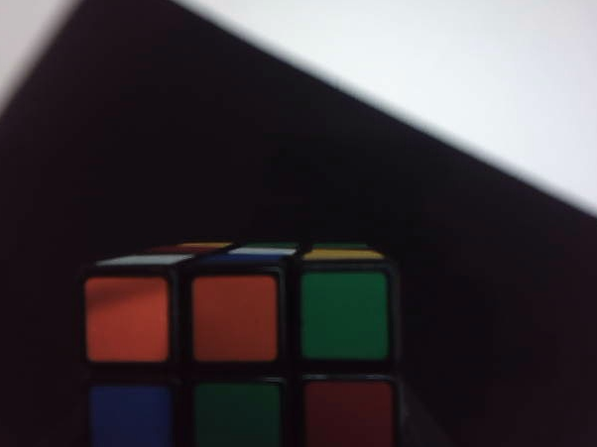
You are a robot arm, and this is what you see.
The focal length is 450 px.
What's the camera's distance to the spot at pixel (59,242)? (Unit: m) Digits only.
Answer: 0.229
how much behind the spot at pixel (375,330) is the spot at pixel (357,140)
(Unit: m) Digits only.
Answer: 0.142
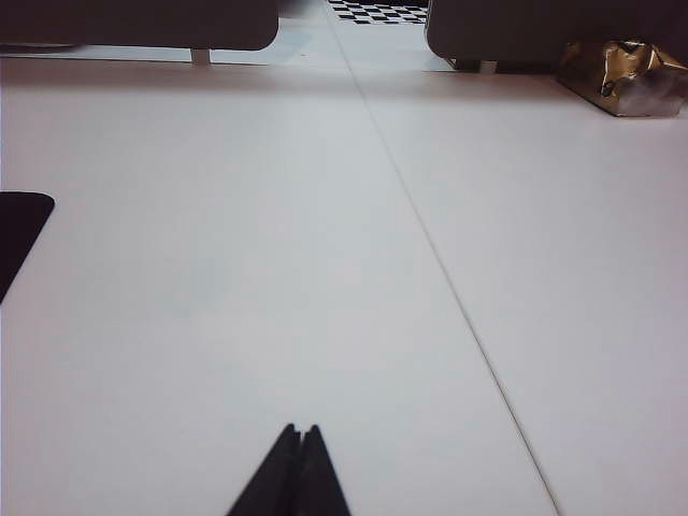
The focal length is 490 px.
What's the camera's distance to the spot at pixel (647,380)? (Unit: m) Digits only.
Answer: 0.276
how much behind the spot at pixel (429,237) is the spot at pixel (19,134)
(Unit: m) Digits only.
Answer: 0.078
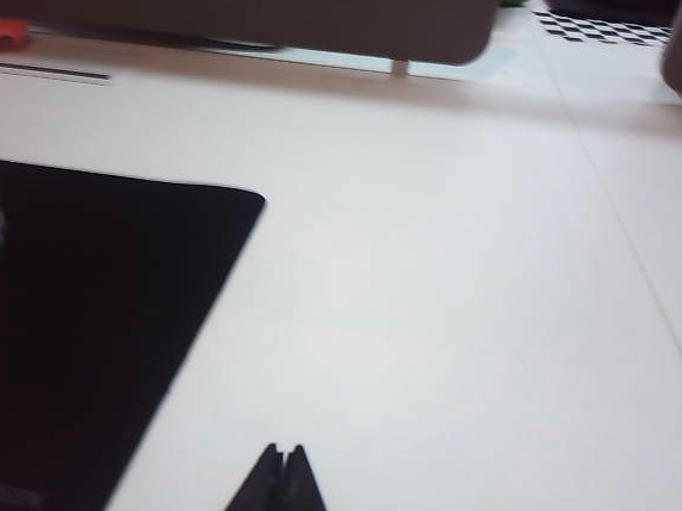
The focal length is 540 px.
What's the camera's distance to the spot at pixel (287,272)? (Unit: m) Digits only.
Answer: 0.351
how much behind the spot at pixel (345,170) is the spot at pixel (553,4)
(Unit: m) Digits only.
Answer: 0.620
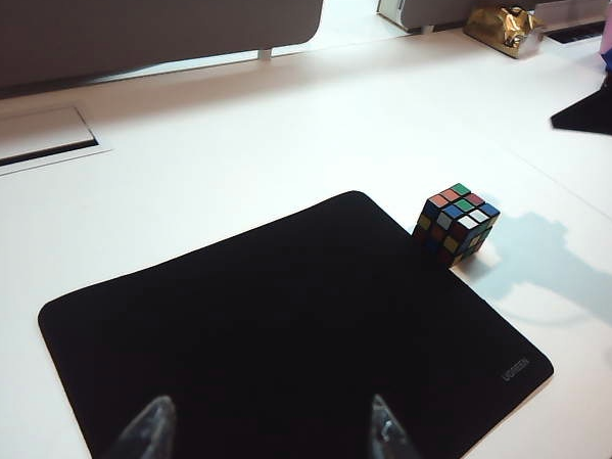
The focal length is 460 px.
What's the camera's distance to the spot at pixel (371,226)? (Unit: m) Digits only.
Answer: 0.526
